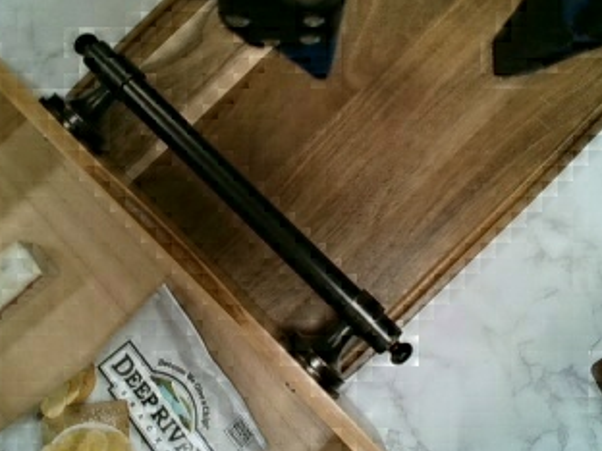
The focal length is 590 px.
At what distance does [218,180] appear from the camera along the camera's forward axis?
383 mm

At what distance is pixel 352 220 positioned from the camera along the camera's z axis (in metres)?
0.448

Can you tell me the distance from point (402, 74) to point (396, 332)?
0.672ft

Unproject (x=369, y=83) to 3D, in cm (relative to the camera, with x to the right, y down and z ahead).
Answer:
(5.3, -11.0, 46.0)

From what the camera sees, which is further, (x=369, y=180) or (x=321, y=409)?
(x=369, y=180)

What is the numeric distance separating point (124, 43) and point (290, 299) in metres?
0.239

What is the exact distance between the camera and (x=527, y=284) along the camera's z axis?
0.452 meters

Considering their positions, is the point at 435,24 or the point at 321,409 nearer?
the point at 321,409

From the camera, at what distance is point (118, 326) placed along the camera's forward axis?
427 mm

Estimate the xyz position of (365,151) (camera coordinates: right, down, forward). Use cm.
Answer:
(4.9, -5.7, 45.4)

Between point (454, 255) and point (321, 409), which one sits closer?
point (321, 409)

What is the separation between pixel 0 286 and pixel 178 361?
12.8cm

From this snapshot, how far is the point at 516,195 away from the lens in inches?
17.55

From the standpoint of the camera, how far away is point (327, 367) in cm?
35.2

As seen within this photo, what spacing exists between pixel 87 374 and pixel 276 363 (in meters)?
0.140

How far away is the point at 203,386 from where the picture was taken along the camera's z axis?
0.398 metres

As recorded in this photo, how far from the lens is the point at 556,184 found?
1.506 feet

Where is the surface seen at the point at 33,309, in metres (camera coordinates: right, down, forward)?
(-0.193, 0.061, 0.430)

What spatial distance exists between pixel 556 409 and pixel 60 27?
480 mm

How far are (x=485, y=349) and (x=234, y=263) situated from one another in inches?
7.82

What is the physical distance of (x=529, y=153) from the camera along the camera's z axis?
1.473ft
